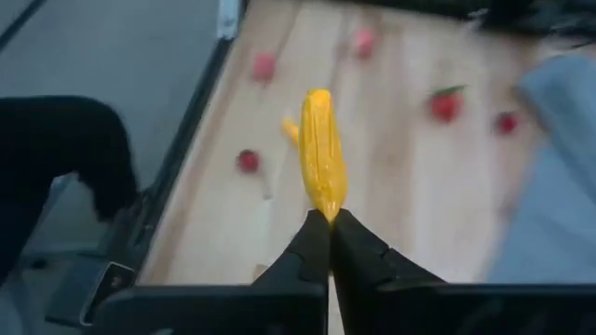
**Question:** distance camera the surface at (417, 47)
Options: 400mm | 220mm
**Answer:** 400mm

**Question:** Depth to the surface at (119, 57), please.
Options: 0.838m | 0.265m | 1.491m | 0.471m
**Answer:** 1.491m

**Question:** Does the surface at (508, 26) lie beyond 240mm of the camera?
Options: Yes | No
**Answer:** Yes

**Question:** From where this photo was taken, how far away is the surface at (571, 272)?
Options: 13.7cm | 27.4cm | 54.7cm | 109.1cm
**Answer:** 27.4cm

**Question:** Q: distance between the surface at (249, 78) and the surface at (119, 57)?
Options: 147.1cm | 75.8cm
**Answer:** 147.1cm

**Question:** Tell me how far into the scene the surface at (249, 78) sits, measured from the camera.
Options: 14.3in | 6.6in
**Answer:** 14.3in

